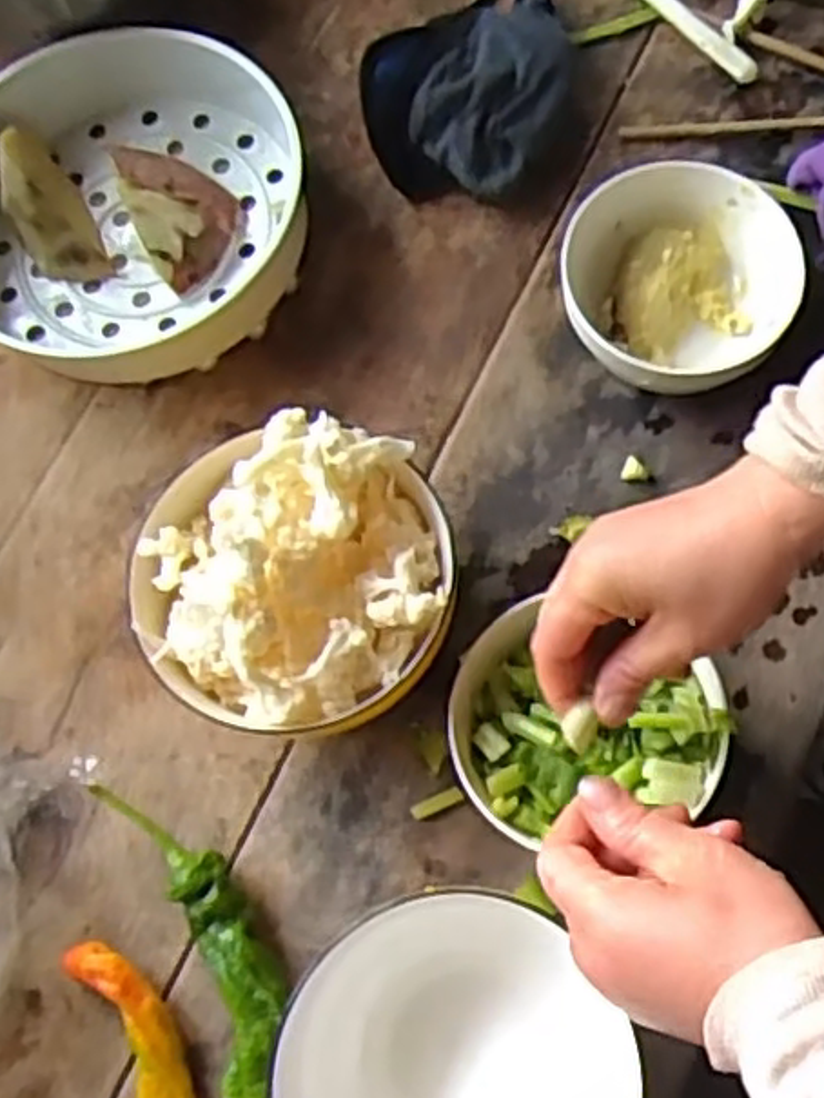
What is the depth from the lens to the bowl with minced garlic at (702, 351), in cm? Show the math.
Edges: (559, 277), (808, 277)
Physical span across the view ≈ 13.9 cm
Apparent span = 808 − 559 = 249 px
Focal length ≈ 1090 px
Distance = focal length × physical span / apparent span = 1090 × 13.9 / 249 = 60.8 cm
